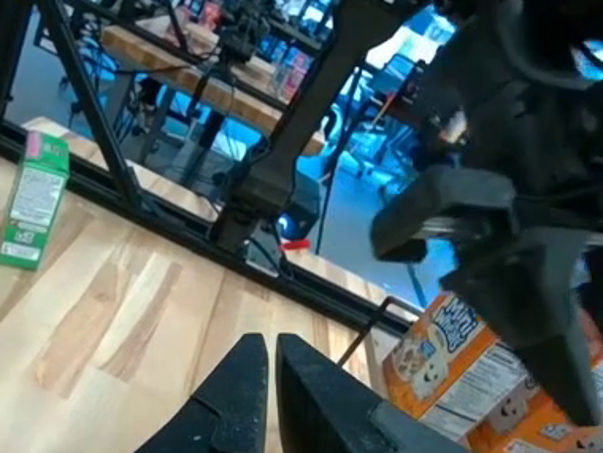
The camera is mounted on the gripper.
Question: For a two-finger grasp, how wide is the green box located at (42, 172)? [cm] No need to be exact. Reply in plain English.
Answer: In reality, the green box located at (42, 172) is 4 centimetres wide.

